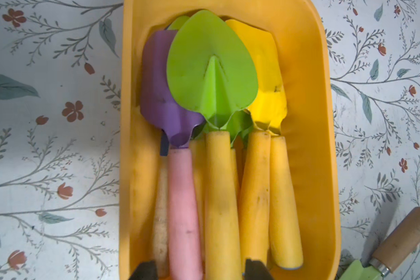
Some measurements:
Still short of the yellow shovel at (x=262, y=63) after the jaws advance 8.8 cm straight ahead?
yes
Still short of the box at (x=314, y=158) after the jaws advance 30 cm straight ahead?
no
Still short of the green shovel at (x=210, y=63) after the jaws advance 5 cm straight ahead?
yes
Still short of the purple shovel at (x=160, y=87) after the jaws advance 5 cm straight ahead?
yes
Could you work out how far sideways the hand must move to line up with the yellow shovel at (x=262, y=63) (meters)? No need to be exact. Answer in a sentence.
The arm's lateral step to align the jaws with the yellow shovel at (x=262, y=63) is 0.06 m to the right.
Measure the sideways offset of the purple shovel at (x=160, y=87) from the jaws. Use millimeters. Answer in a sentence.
For the fingers to line up with the purple shovel at (x=160, y=87), the hand should shift 27 mm to the left.
